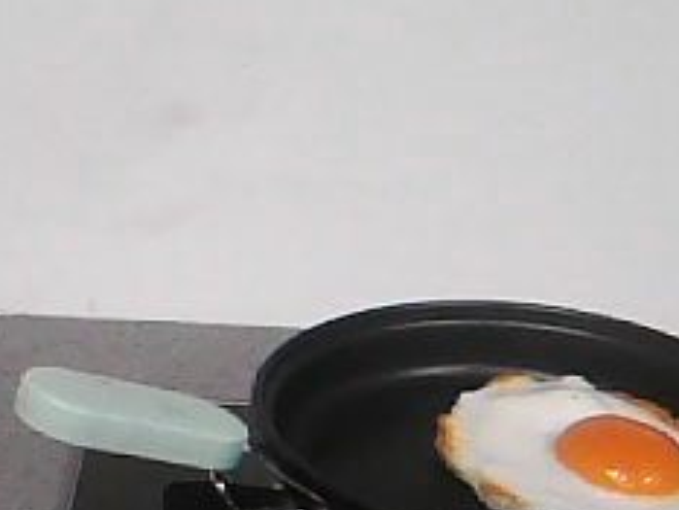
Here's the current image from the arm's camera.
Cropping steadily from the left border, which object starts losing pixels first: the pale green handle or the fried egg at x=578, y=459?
the pale green handle
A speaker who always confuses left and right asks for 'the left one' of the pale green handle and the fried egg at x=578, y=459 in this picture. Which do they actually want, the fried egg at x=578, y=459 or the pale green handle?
the fried egg
